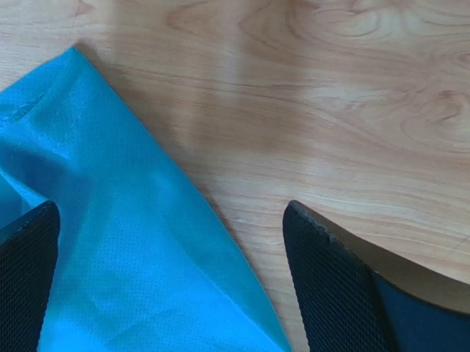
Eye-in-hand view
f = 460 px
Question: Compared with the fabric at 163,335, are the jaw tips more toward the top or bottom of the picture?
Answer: Top

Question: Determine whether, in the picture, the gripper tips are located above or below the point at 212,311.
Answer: Above

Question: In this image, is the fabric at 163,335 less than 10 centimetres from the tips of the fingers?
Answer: Yes

